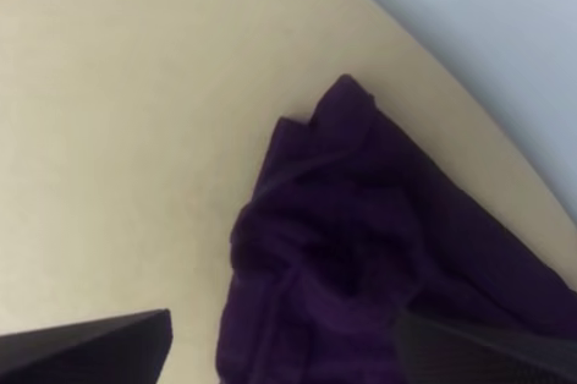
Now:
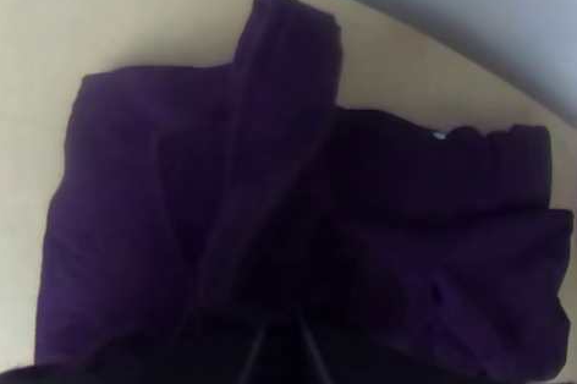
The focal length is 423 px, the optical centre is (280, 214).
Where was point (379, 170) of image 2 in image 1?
[565, 330]
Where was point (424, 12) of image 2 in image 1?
[566, 205]
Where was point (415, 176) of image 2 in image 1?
[576, 337]
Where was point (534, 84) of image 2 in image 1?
out of view
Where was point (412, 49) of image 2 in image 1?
out of view
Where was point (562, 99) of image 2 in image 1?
out of view
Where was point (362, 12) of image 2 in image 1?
[562, 213]
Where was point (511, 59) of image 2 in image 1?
out of view
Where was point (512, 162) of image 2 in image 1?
out of view
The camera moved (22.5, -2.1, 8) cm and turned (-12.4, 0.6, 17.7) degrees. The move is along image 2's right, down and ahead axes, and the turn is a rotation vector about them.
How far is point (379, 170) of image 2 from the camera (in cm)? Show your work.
Match in image 1: (565, 330)
Lens distortion: too large to triangulate
Depth ≈ 27.1 cm
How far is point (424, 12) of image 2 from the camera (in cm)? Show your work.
Match in image 1: (566, 205)
Lens distortion: too large to triangulate
Depth ≈ 44.7 cm
